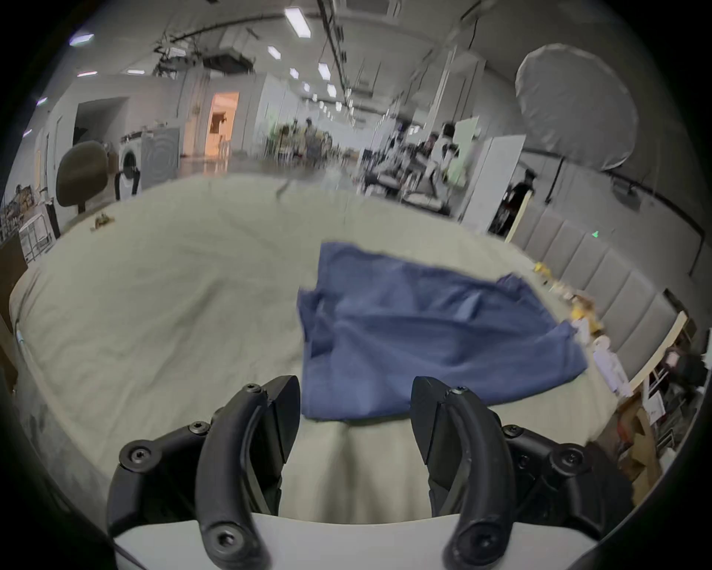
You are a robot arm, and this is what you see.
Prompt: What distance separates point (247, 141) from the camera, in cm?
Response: 497.8 cm from the camera.

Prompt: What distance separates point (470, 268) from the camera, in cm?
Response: 53.1 cm from the camera.

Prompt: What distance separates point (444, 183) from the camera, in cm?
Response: 265.2 cm from the camera.

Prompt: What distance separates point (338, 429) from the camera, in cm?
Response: 14.9 cm from the camera.

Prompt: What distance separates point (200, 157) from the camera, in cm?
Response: 450.8 cm from the camera.

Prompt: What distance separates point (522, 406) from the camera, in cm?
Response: 19.5 cm from the camera.

